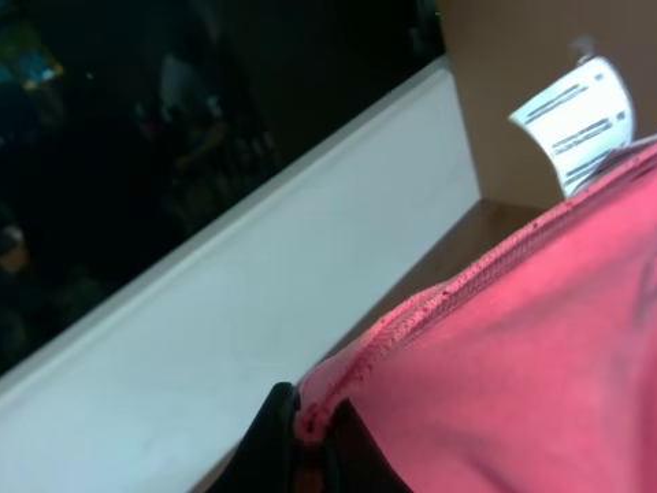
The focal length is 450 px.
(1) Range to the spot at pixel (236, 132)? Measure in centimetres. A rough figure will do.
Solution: 79 cm
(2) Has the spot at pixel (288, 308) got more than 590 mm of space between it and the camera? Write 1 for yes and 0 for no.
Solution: 1
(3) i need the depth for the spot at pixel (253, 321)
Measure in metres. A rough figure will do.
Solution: 0.82 m
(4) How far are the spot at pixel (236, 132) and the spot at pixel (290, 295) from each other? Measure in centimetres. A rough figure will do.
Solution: 32 cm
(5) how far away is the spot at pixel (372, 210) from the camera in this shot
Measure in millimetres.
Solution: 968 mm
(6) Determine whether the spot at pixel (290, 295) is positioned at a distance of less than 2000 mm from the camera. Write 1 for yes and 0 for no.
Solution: 1
